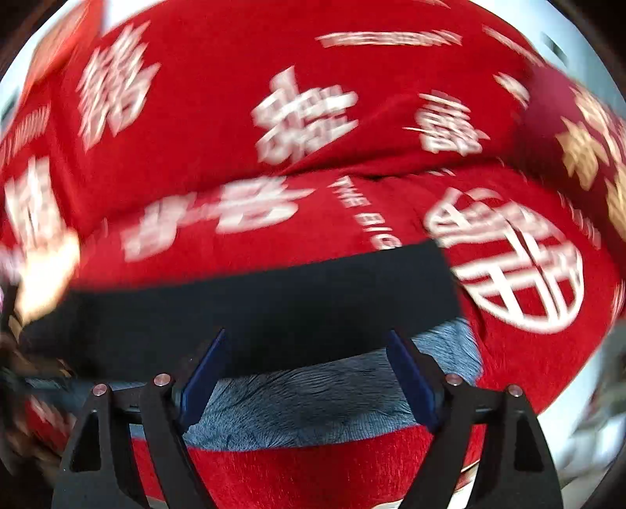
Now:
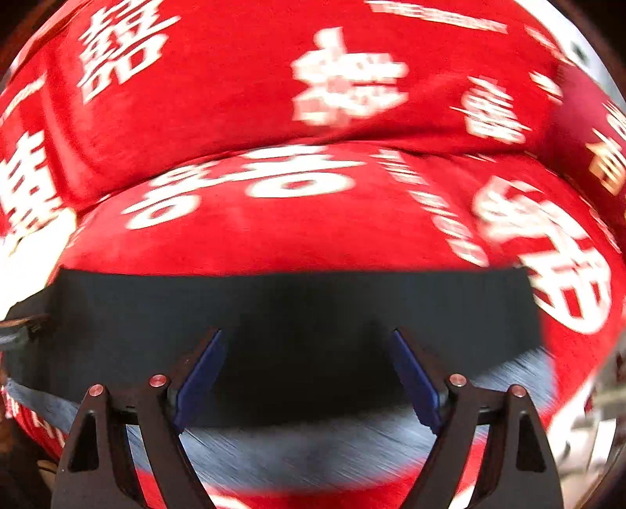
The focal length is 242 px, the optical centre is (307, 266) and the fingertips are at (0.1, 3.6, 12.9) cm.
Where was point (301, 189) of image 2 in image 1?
[259, 219]
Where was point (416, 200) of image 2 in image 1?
[359, 221]
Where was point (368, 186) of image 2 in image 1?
[315, 213]
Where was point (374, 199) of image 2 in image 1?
[318, 224]
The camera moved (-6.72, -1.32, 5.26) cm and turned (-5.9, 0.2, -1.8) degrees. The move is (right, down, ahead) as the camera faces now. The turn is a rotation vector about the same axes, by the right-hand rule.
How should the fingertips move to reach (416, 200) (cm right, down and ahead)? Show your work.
Match in image 1: (359, 221)
Lens distortion: too large to triangulate
Estimated depth ≈ 29.7 cm
Right of the camera ≈ 14.8 cm
Down from the camera ≈ -9.0 cm
Offset = (right, down, depth) - fingertips = (14.8, -9.0, 29.7) - (0.1, 3.6, 12.9) = (14.7, -12.6, 16.8) cm
Between the fingers? no
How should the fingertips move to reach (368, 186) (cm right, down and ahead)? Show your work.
Match in image 1: (315, 213)
Lens distortion: too large to triangulate
Estimated depth ≈ 31.0 cm
Right of the camera ≈ 8.3 cm
Down from the camera ≈ -10.9 cm
Offset = (right, down, depth) - fingertips = (8.3, -10.9, 31.0) - (0.1, 3.6, 12.9) = (8.2, -14.5, 18.1) cm
Between the fingers? no
